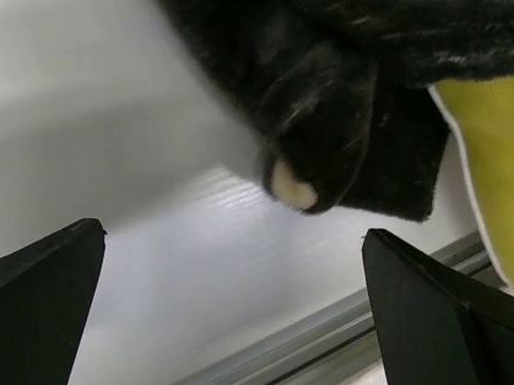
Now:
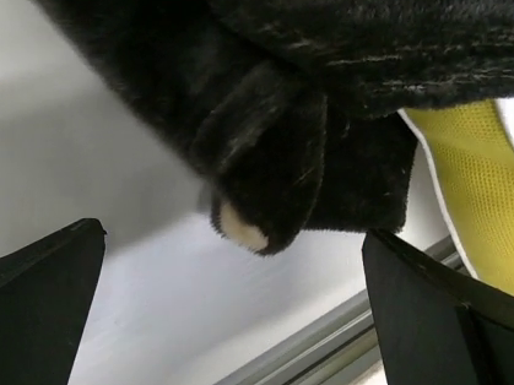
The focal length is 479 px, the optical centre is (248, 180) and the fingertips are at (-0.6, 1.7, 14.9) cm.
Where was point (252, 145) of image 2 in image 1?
[310, 110]
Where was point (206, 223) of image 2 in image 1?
[258, 187]
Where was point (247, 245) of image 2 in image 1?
[295, 205]
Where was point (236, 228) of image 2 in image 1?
[287, 187]
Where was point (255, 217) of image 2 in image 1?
[308, 175]
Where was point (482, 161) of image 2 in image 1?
[510, 142]
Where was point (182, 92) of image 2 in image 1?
[253, 61]
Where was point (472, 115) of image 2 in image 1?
[503, 95]
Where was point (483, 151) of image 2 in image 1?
[511, 132]
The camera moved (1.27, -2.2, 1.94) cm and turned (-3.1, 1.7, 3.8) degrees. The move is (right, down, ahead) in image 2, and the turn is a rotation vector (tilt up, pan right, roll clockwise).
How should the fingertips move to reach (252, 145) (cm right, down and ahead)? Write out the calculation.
In image 1: (310, 110)
Lens distortion: small
Without the rotation = (310, 110) rotated by (3.1, -1.7, -3.8) degrees = (290, 80)
Parallax in y = 80 - 145 = -65 px
Pixels from centre = 80 - 180 = -100 px
Depth = (focal length * move down - pixels from centre * move ahead) / parallax = (479 * (-2.2) - (-100) * 1.94) / (-65) = (-1053.8 - (-194)) / (-65) = -859.8 / (-65) = 13.2 cm
Right of the camera = (x - centre x) * depth / focal length = (252 - 248) * 13.2 / 479 = 0.1 cm
Down from the camera = (y - centre y) * depth / focal length = (145 - 180) * 13.2 / 479 = -1.0 cm
From the fingertips = (right, down, depth) - fingertips = (0.1, -1.0, 13.2) - (-0.6, 1.7, 14.9) = (0.7, -2.7, -1.7) cm
Is that point where the fingertips would close? no
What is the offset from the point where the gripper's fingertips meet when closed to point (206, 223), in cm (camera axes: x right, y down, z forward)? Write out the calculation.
In image 1: (258, 187)
Lens distortion: small
Without the rotation = (258, 187) rotated by (3.1, -1.7, -3.8) degrees = (243, 161)
Parallax in y = 161 - 223 = -62 px
Pixels from centre = 161 - 180 = -19 px
Depth = (focal length * move down - pixels from centre * move ahead) / parallax = (479 * (-2.2) - (-19) * 1.94) / (-62) = (-1053.8 - (-36.86)) / (-62) = -1016.94 / (-62) = 16.4 cm
Right of the camera = (x - centre x) * depth / focal length = (206 - 248) * 16.4 / 479 = -1.4 cm
Down from the camera = (y - centre y) * depth / focal length = (223 - 180) * 16.4 / 479 = 1.5 cm
From the fingertips = (right, down, depth) - fingertips = (-1.4, 1.5, 16.4) - (-0.6, 1.7, 14.9) = (-0.8, -0.2, 1.5) cm
Is that point where the fingertips would close? maybe
